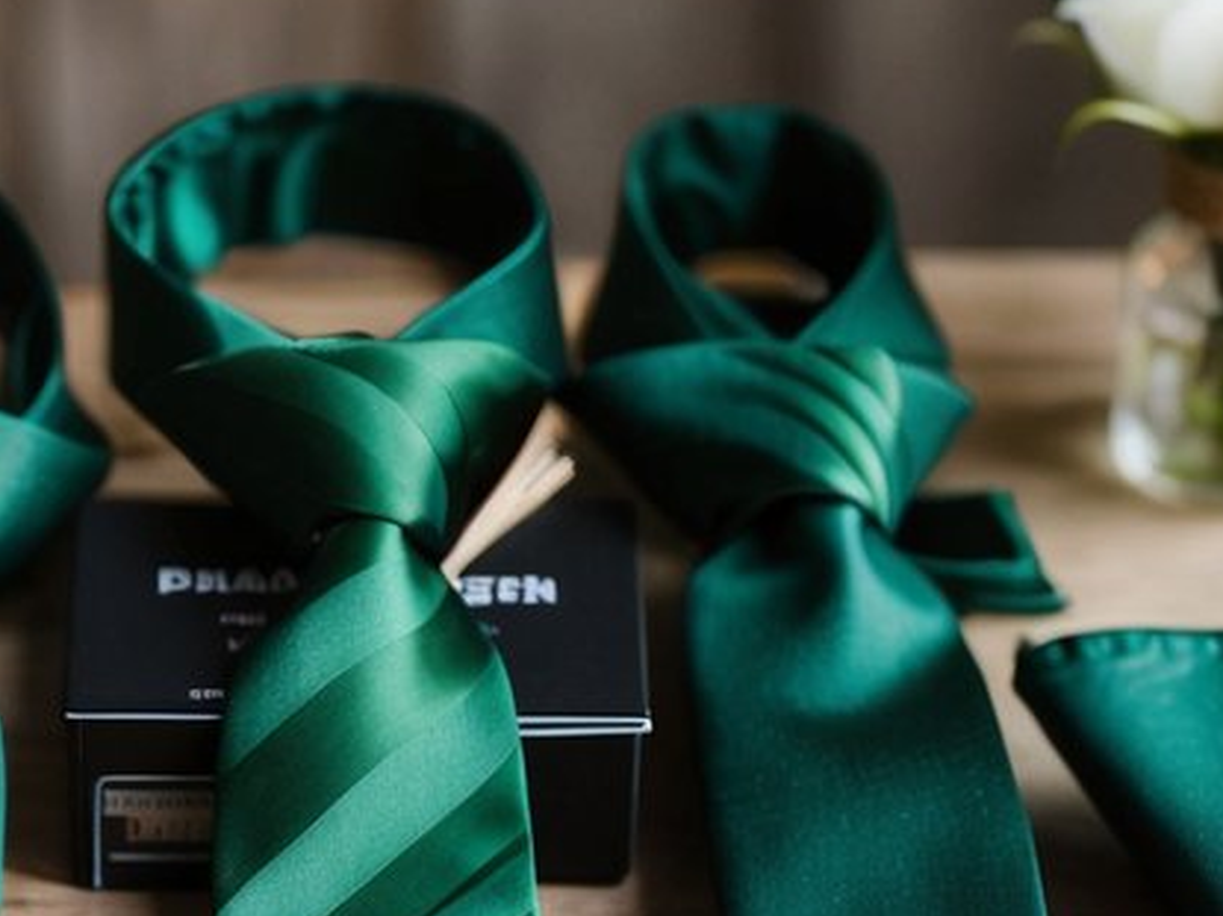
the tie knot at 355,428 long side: 9 cm.
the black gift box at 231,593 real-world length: 14 cm.
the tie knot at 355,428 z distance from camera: 118 cm.
